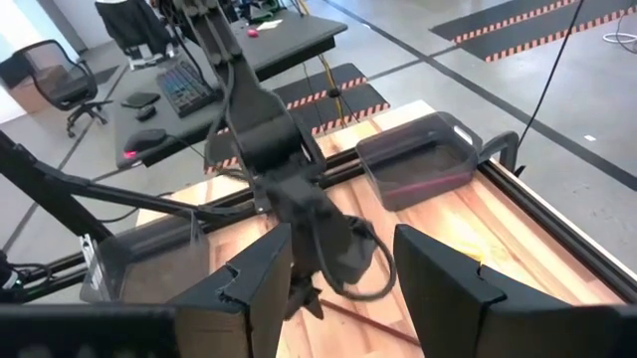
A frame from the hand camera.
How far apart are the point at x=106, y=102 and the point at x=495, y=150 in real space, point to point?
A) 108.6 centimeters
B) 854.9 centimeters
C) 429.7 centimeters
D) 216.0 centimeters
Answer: C
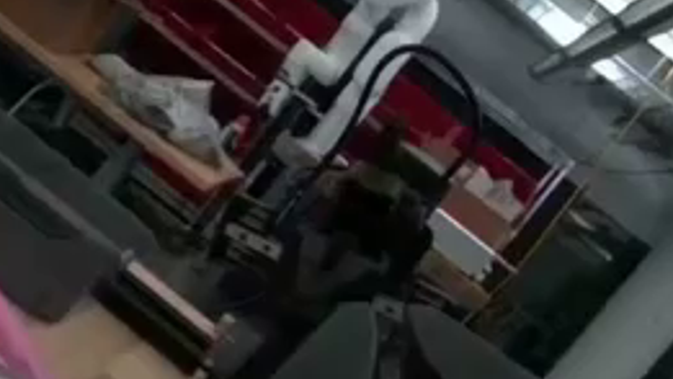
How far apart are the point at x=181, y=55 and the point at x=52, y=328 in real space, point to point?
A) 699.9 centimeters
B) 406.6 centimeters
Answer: B
